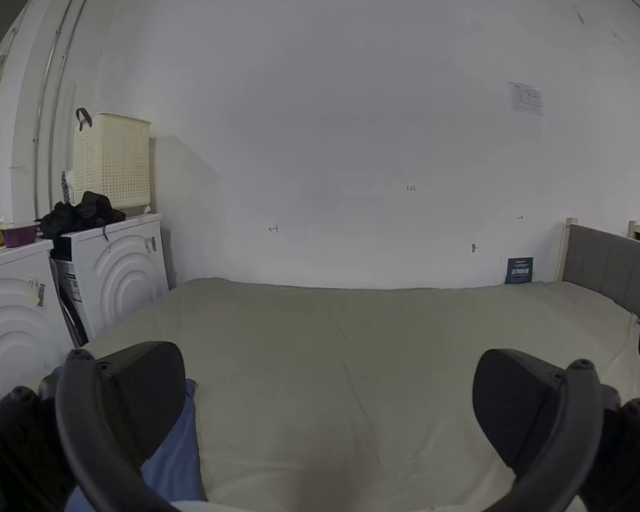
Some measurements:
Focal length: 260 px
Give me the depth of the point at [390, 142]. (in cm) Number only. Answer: 106.5
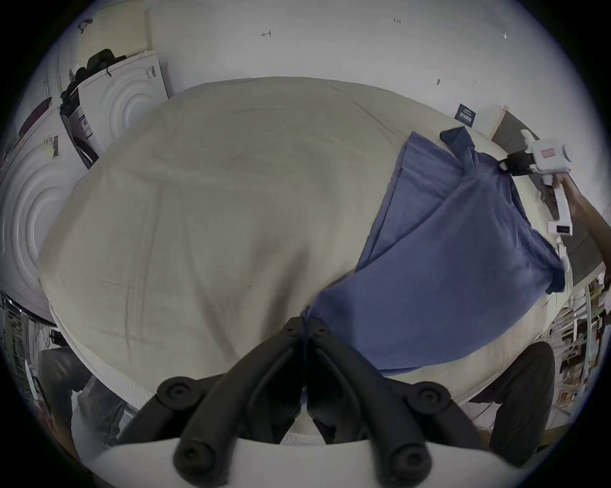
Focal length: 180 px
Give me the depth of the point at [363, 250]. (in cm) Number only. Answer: 16.6
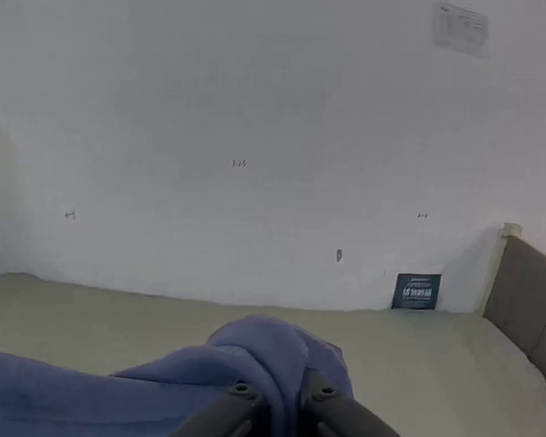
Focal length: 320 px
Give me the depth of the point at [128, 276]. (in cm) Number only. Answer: 109.4
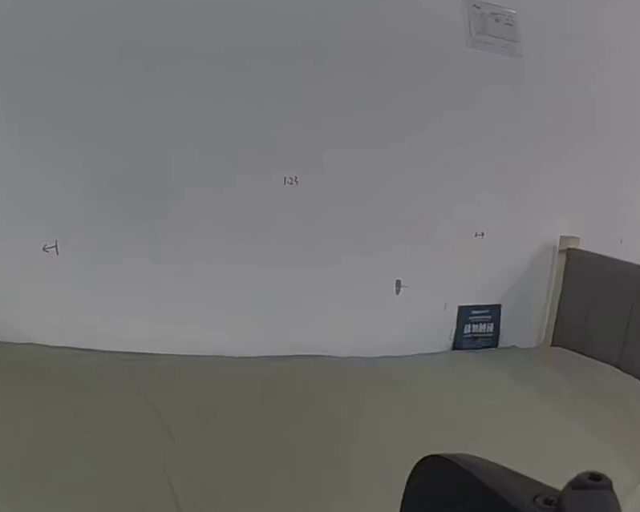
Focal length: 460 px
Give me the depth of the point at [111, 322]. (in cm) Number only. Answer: 112.8
